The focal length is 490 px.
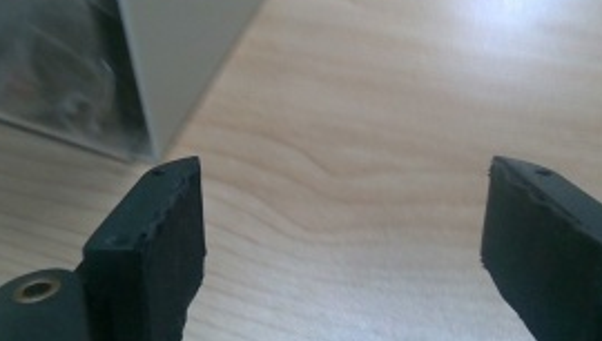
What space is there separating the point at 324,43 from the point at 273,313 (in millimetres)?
130

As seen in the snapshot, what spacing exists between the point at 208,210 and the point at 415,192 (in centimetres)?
7.6

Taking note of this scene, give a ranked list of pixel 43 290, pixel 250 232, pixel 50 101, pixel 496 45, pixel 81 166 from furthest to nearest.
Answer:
pixel 496 45, pixel 81 166, pixel 250 232, pixel 50 101, pixel 43 290

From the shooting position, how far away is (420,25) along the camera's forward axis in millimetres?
231

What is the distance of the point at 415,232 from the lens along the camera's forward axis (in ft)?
0.548

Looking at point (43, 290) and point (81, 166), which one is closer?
point (43, 290)

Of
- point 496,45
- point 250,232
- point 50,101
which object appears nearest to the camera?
point 50,101

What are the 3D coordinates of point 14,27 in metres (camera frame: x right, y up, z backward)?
(-0.077, 0.038, -0.129)

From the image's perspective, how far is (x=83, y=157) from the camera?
0.196m

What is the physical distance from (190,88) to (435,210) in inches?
4.29

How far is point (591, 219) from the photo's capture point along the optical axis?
0.074 meters

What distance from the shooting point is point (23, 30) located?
132mm

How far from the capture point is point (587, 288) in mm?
71

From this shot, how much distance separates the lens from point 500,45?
0.717 ft

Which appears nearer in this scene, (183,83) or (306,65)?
(183,83)

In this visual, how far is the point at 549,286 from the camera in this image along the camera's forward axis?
0.265 ft

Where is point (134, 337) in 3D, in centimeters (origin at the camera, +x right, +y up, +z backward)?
(-2.4, -2.4, -7.1)

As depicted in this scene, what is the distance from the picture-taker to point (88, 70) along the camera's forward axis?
156mm

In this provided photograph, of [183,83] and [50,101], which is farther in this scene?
[183,83]

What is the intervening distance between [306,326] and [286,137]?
0.077 metres

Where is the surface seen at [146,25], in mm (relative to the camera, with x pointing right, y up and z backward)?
(-52, 49, -162)

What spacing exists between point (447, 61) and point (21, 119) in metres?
0.168

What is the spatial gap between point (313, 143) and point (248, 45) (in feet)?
0.227
